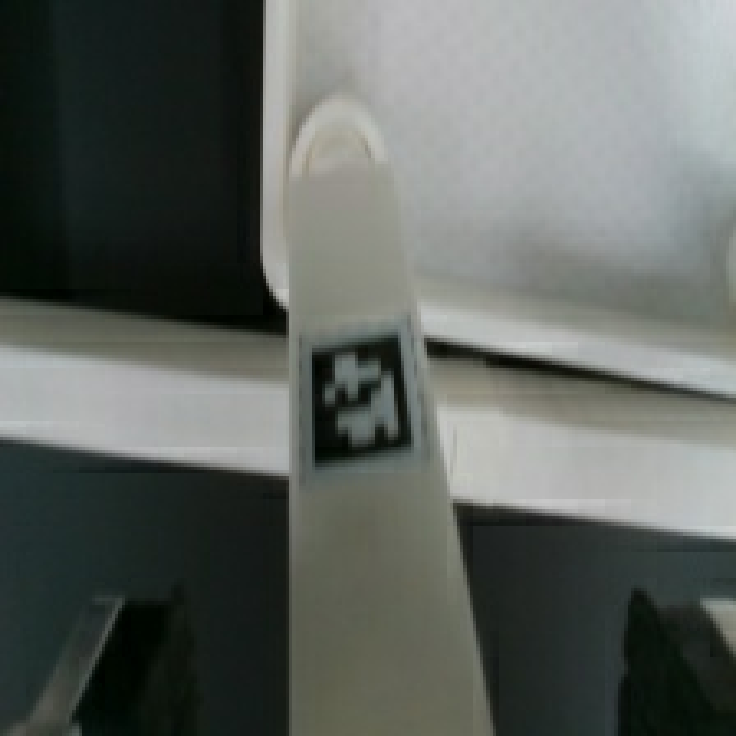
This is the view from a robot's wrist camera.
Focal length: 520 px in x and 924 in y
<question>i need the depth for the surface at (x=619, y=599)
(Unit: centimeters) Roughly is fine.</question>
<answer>23 cm</answer>
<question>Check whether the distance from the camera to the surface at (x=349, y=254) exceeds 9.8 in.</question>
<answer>No</answer>
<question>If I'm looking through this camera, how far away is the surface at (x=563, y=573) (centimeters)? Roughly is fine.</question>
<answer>23 cm</answer>
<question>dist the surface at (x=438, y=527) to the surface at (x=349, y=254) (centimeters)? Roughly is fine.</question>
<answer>5 cm</answer>
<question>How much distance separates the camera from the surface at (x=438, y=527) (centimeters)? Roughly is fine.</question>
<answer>9 cm</answer>
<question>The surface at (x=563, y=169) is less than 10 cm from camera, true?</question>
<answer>No</answer>
